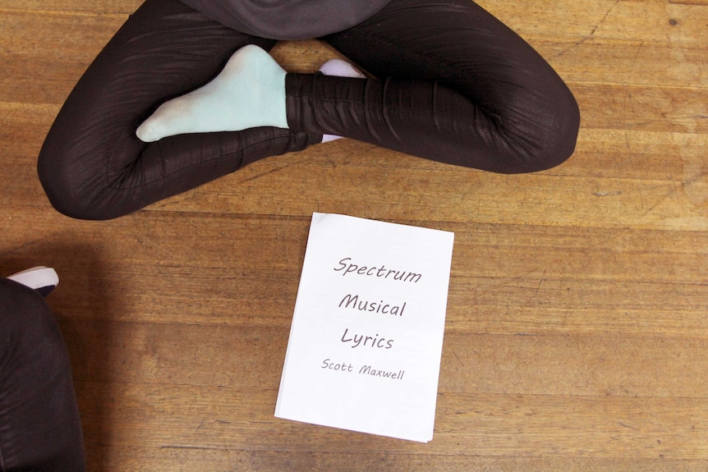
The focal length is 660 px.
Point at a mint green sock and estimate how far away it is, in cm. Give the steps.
Location: (227, 101)
Edges: (136, 134), (284, 78)
Apparent span = √((284 − 136)² + (134 − 78)²) = 158 px
True span ≈ 20.8 cm
Depth = focal length × true span ÷ apparent span = 660 × 20.8 ÷ 158 = 86.9 cm
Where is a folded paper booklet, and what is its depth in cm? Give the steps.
Location: (367, 328)
Edges: (354, 430), (382, 222)
Apparent span = √((382 − 354)² + (430 − 222)²) = 210 px
True span ≈ 29.6 cm
Depth = focal length × true span ÷ apparent span = 660 × 29.6 ÷ 210 = 93.0 cm
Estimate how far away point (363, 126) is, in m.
0.88
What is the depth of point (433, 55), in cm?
85.8
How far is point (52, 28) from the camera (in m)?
0.99
